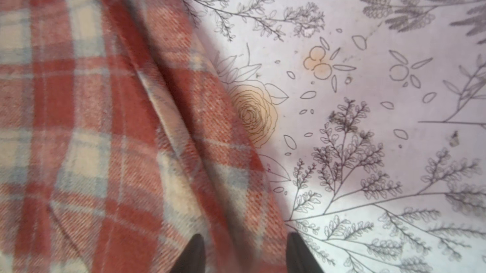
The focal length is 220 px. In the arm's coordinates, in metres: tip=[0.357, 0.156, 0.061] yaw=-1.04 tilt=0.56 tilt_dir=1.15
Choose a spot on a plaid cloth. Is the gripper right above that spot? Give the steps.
Plaid cloth: at (69, 99)
Going straight down, the gripper lands at: (260, 218)
Gap right in the picture ~ -0.137 m
Gap up in the picture ~ 0.063 m
Picture right, in the arm's axes = (cos(yaw), sin(yaw)) = (cos(-1.04), sin(-1.04)) = (0.506, -0.862)
Picture up, in the arm's axes = (-sin(yaw), cos(yaw)) = (0.862, 0.506)
Move = gap right * picture right + gap up * picture up = -0.137 * (0.506, -0.862) + 0.063 * (0.862, 0.506) = (-0.015, 0.150) m
New position = tip + move = (0.357, 0.156) + (-0.015, 0.150) = (0.342, 0.306) m
Length of the move = sqrt((-0.015)**2 + 0.150**2) = 0.151 m
Lined up (within 0.02 m)? 0.151 >= 0.02, so no
